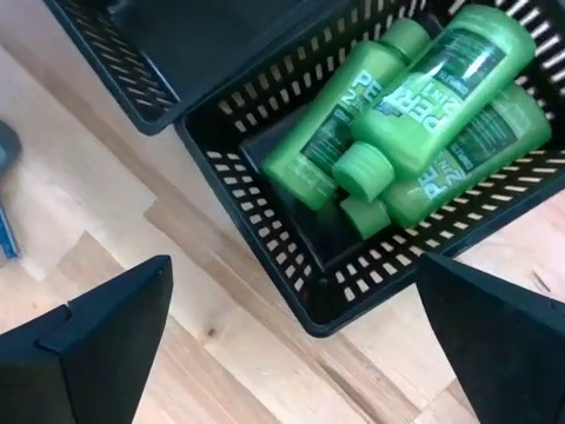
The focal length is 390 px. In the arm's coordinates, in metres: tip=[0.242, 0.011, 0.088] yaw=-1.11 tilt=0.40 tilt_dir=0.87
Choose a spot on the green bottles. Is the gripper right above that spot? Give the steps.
Green bottles: pixel (417, 112)
Spot straight below the gripper: (317, 248)
Gap right in the image ≈ 0.040 m
Gap up in the image ≈ 0.058 m
Image right, in the arm's axes = (cos(yaw), sin(yaw)) = (cos(-1.11), sin(-1.11)) = (0.445, -0.896)
Image up, in the arm's axes = (-sin(yaw), cos(yaw)) = (0.896, 0.445)
Move = gap right × image right + gap up × image up = 0.040 × (0.445, -0.896) + 0.058 × (0.896, 0.445) = (0.070, -0.010) m
Target = tip + move = (0.242, 0.011) + (0.070, -0.010) = (0.312, 0.001) m
Length of the move = √(0.070² + (-0.010)²) = 0.071 m
Lined up (within 0.02 m)? 0.071 ≥ 0.02, so no
